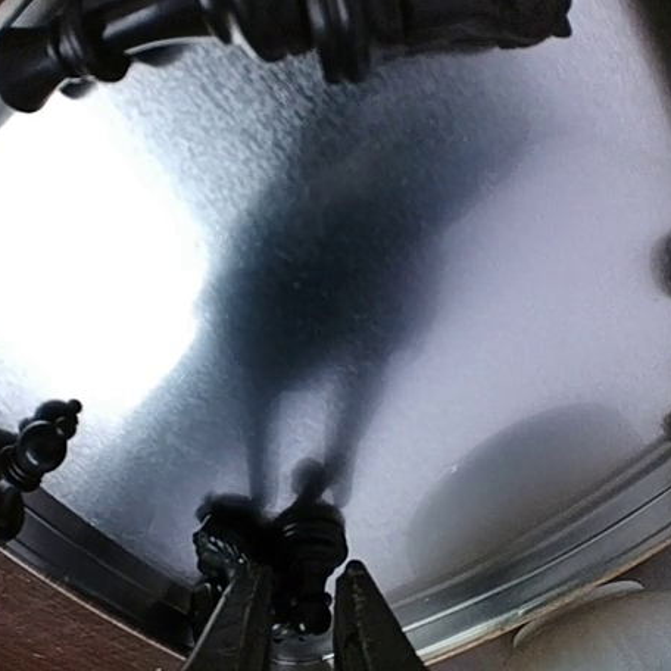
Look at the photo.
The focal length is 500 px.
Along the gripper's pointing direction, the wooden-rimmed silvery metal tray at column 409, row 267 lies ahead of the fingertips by 0.01 m.
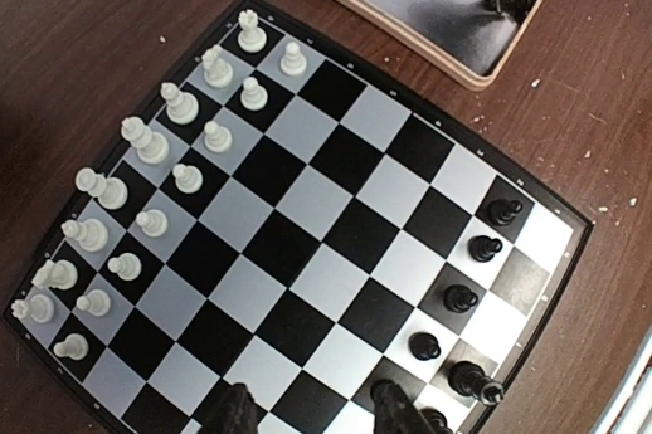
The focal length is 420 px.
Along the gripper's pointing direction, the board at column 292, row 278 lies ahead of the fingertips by 0.12 m.
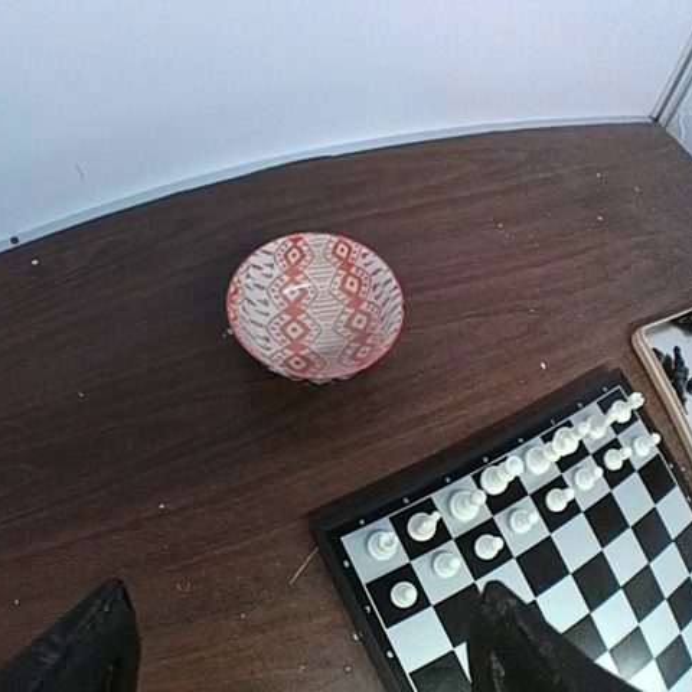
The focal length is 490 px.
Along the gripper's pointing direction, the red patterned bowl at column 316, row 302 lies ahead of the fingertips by 0.29 m.
